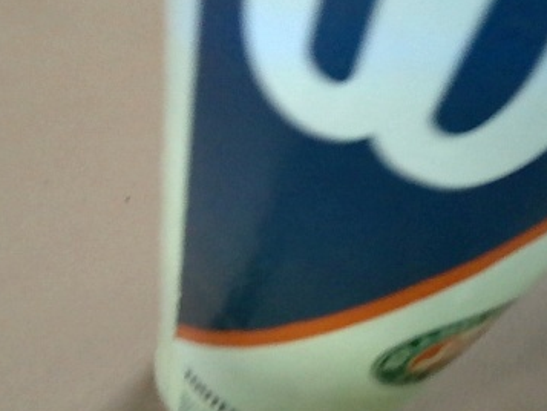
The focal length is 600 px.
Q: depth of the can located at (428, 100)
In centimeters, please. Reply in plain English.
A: The camera is 7.2cm from the can located at (428, 100).
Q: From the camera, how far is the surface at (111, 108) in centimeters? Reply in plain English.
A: It's 27.5cm away.
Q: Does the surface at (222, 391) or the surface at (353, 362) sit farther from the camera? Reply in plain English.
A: The surface at (222, 391) is further.
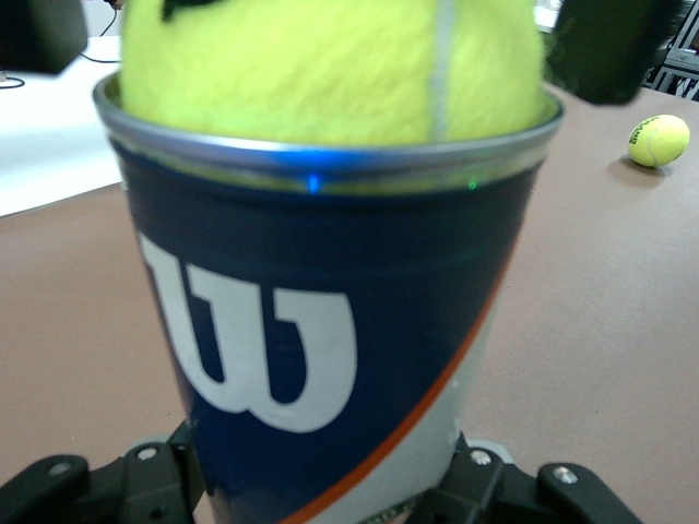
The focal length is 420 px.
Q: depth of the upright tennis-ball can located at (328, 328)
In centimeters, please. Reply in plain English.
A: The camera is 6.6cm from the upright tennis-ball can located at (328, 328).
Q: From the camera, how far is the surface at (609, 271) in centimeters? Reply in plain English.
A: It's 39.1cm away.
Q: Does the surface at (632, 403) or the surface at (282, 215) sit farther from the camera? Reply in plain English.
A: The surface at (632, 403) is further.
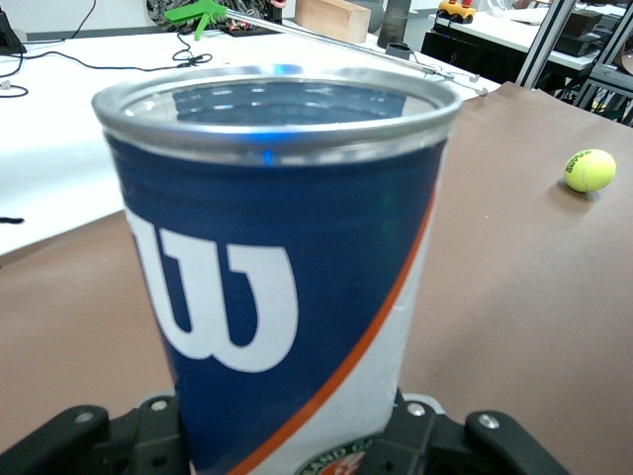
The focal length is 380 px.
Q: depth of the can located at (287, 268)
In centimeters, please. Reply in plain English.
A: The camera is 7.0cm from the can located at (287, 268).
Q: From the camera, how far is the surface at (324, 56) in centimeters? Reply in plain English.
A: It's 103.6cm away.
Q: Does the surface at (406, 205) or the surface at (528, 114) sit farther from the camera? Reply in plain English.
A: The surface at (528, 114) is further.
